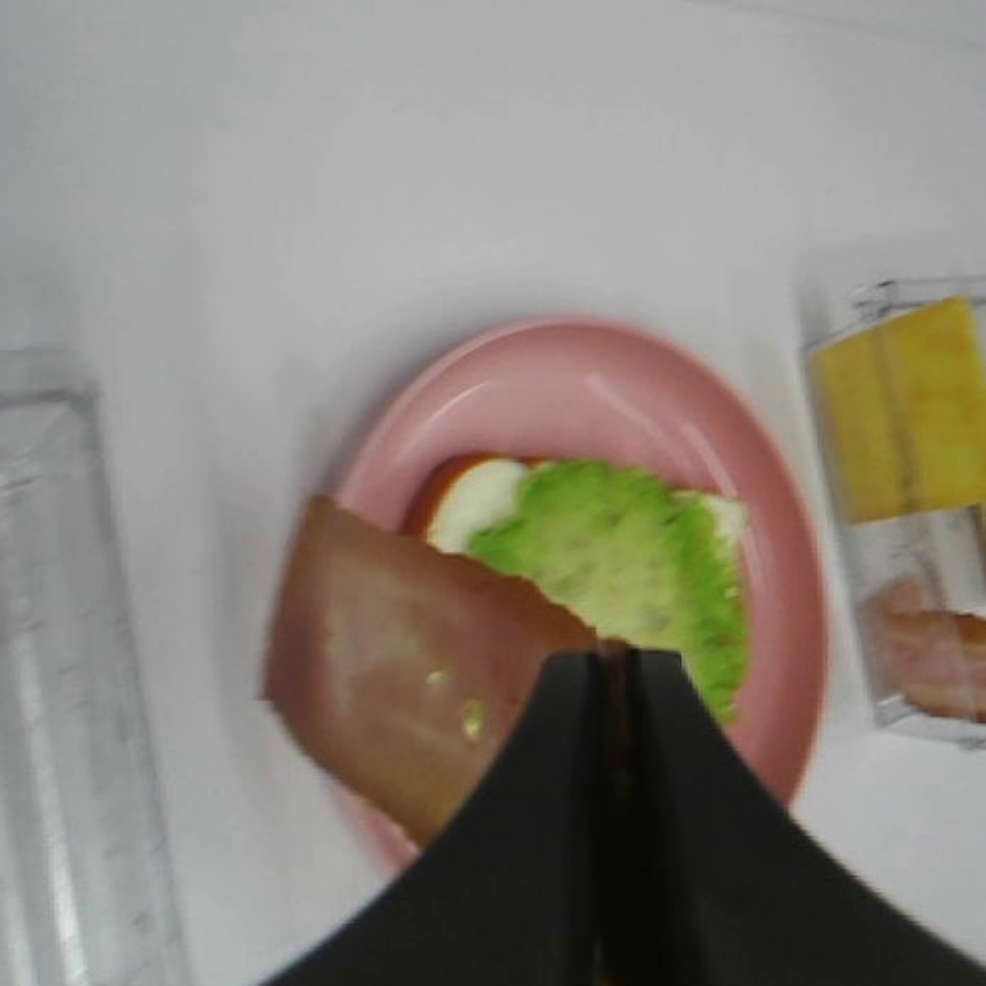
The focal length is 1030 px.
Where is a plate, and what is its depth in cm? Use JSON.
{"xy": [555, 386], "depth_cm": 37.1}
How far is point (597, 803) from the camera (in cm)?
9.3
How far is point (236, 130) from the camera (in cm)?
32.8
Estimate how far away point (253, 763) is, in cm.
29.9
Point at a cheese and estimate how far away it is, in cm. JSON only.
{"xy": [916, 432], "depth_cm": 42.1}
